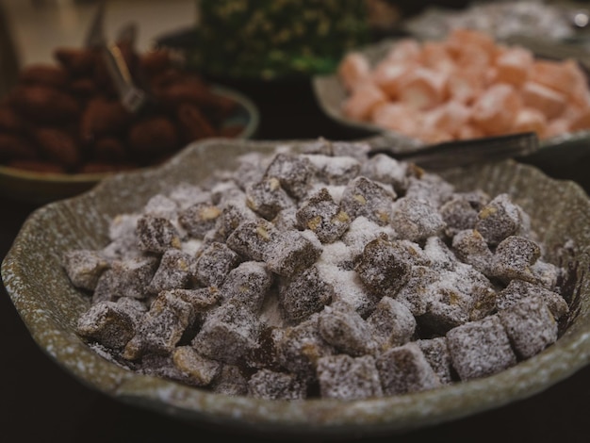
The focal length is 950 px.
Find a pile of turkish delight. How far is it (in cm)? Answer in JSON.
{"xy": [319, 278], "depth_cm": 37.9}
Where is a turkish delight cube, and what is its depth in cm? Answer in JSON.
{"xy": [531, 291], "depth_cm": 38.2}
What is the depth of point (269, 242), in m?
0.397
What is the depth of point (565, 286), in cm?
41.2
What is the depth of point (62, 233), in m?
0.460
